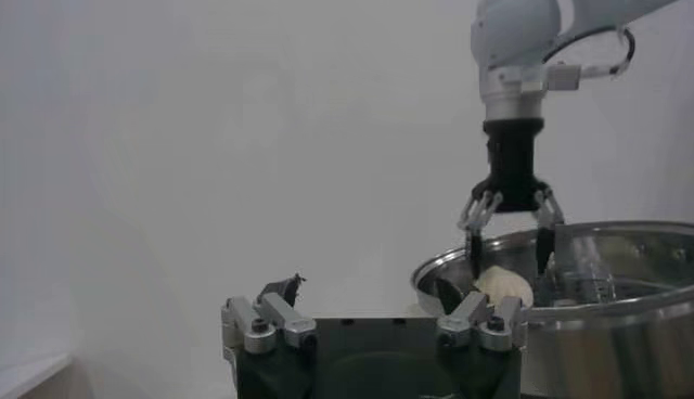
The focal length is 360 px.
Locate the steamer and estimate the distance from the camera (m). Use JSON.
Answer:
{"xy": [607, 314], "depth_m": 0.239}

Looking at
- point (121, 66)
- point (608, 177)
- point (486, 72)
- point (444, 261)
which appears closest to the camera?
point (486, 72)

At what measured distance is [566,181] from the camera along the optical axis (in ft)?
2.352

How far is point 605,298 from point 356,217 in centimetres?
40.9

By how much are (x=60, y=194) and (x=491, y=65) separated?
74.9 centimetres

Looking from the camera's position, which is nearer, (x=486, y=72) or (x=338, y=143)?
(x=486, y=72)

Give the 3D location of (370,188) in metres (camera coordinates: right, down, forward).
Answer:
(0.042, -0.025, 0.694)

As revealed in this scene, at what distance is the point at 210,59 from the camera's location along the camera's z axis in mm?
655

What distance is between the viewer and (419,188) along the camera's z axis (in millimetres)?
698

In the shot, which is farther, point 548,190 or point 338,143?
point 338,143

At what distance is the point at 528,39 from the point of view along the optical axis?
0.336 meters

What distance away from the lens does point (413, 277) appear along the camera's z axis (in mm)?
412

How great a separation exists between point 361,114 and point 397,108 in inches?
2.75

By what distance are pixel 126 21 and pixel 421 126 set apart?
1.882ft

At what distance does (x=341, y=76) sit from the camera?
675 mm

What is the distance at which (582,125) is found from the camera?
0.715m

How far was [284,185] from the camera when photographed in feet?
2.242

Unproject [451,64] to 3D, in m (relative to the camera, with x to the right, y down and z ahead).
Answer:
(0.199, -0.264, 0.687)
